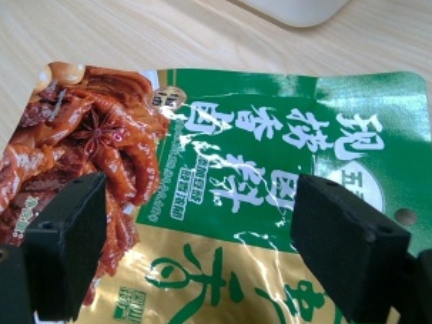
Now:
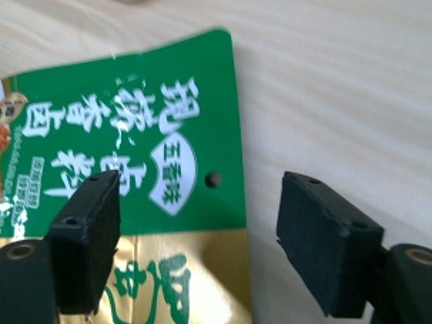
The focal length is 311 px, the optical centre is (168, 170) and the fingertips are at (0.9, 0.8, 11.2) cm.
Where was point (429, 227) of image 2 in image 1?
out of view
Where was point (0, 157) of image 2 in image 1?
[158, 145]
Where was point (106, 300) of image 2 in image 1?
[275, 317]
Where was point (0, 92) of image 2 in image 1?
[155, 82]
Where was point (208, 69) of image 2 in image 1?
[391, 109]
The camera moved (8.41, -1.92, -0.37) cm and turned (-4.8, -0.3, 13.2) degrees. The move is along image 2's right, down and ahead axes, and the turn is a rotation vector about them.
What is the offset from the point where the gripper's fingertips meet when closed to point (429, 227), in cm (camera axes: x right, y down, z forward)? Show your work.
In image 1: out of view, so can't triangulate
Depth ≈ 12.4 cm
Right of the camera ≈ 10.6 cm
Down from the camera ≈ 2.3 cm
Offset = (right, down, depth) − fingertips = (10.6, 2.3, 12.4) − (0.9, 0.8, 11.2) = (9.7, 1.5, 1.2) cm
If I closed now, would that point be between the fingertips? no
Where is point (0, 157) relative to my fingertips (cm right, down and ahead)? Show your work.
In image 1: (158, 145)
Lens distortion: small
With the camera's turn undone = (158, 145) rotated by (4.8, 0.3, -13.2) degrees = (151, 122)
Disparity in x = 151 − 0 = 151 px
Pixels from centre = 151 − 168 = -17 px
Depth = (focal length × move right − pixels from centre × move ahead) / disparity = (311 × 8.41 − (-17) × (-0.37)) / 151 = (2615.51 − 6.29) / 151 = 2609.22 / 151 = 17.3 cm
Right of the camera = (x − centre x) × depth / focal length = (0 − 168) × 17.3 / 311 = -9.3 cm
Down from the camera = (y − centre y) × depth / focal length = (157 − 170) × 17.3 / 311 = -0.7 cm
Offset = (right, down, depth) − fingertips = (-9.3, -0.7, 17.3) − (0.9, 0.8, 11.2) = (-10.2, -1.5, 6.1) cm
If I closed now, would that point be between the fingertips? no
